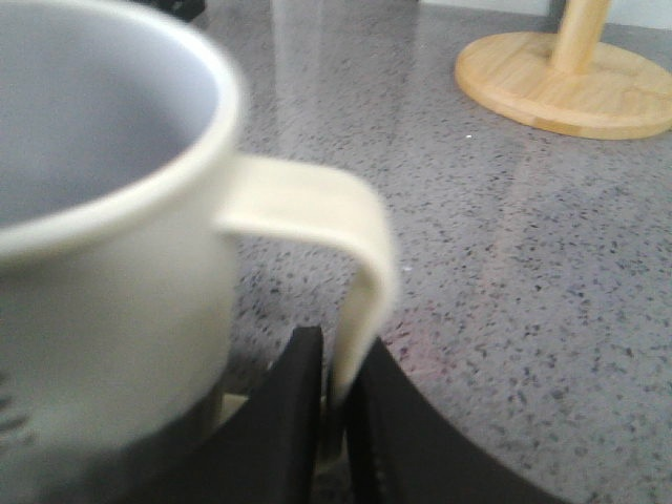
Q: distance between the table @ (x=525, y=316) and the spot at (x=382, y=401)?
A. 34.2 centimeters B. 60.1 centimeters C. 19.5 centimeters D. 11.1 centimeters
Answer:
D
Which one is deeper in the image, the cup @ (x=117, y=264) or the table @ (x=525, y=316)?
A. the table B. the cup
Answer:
A
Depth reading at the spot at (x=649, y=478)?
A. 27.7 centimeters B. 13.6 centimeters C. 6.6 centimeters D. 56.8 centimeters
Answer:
B
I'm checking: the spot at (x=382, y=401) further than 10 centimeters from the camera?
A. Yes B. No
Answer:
B
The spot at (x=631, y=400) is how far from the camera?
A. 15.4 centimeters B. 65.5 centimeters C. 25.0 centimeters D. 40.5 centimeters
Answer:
A
